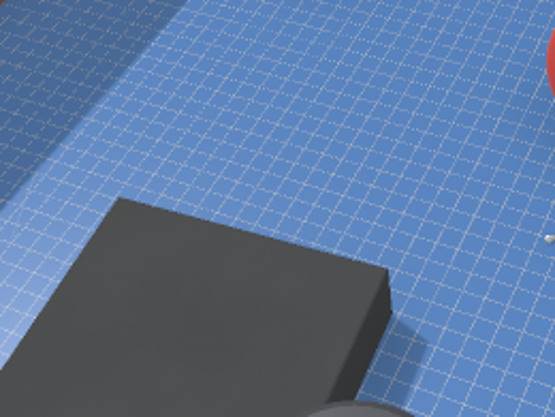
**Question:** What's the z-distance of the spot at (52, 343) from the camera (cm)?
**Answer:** About 42.1 cm

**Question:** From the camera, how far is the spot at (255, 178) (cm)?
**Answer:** About 51.6 cm

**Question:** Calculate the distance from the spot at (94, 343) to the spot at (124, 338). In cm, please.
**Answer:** About 1.3 cm

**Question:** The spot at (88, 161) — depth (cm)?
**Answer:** About 54.2 cm

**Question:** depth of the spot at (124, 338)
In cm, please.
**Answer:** About 41.7 cm

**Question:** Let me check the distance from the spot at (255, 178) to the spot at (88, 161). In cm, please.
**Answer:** About 9.4 cm

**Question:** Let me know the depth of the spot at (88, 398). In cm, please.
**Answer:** About 40.0 cm

